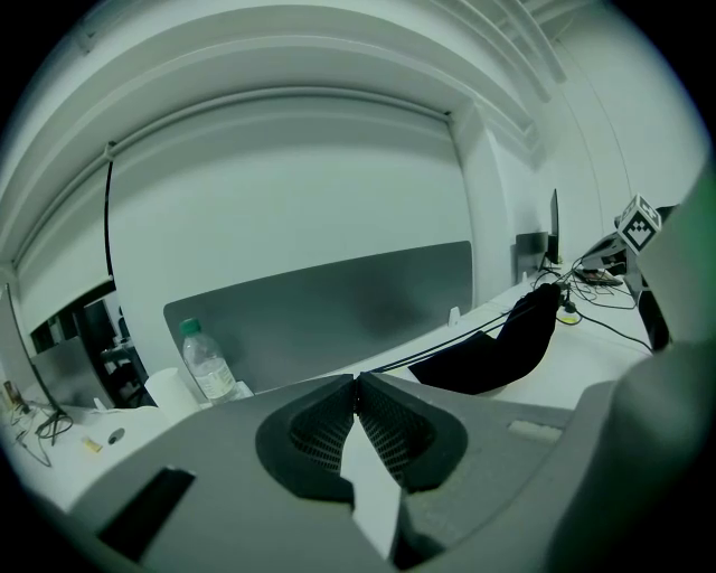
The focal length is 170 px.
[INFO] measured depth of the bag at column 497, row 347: 31.8 centimetres
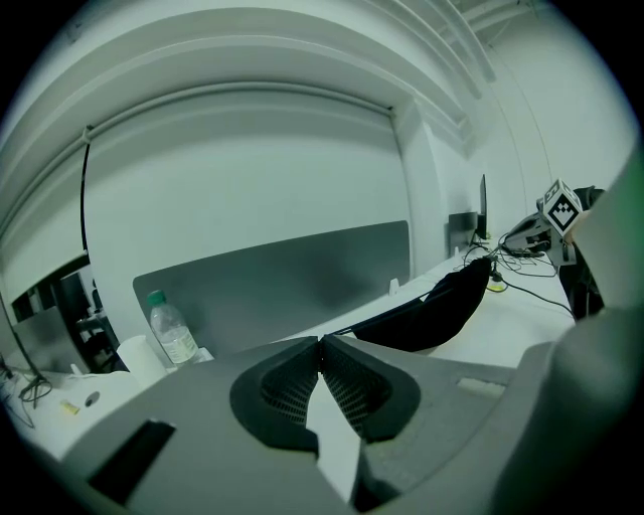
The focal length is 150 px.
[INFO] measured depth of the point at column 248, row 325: 32.3 centimetres
